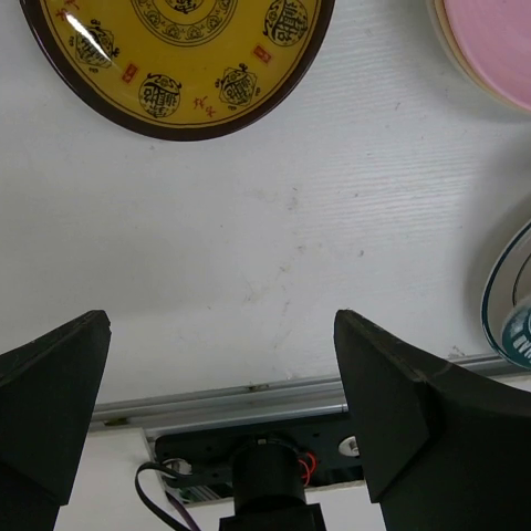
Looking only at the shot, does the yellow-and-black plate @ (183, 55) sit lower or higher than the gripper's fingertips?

Higher

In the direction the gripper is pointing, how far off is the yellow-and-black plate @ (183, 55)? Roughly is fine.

15 cm

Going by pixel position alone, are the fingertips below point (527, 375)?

No

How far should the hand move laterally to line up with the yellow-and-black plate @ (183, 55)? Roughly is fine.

Left 2 cm

